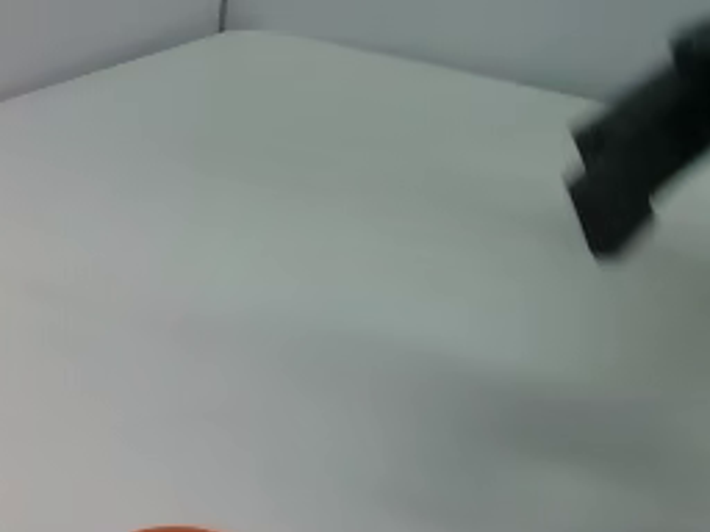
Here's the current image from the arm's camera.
Q1. Camera-to-point [198, 464] range?
(1) 510 mm
(2) 246 mm
A1. (1)

Q2. If I drew a straight line from point [517, 31] to point [239, 223], how long would it be?
(1) 639 mm
(2) 1334 mm
(3) 306 mm
A2. (3)

Q3. Depth estimate for point [417, 317], please.
(1) 347 mm
(2) 192 mm
(3) 107 mm
(4) 627 mm
A3. (4)

Q4. Which one is less deep in the scene, point [45, 320] or point [6, 54]?
(1) point [45, 320]
(2) point [6, 54]
A4. (1)

Q5. Roughly how far is point [45, 320] from point [198, 464] in the actual scene?
(1) 251 mm
(2) 114 mm
A5. (2)

Q6. As seen in the photo, which lies farther from the camera: point [517, 31] or point [239, 223]?
(1) point [239, 223]
(2) point [517, 31]
A6. (2)

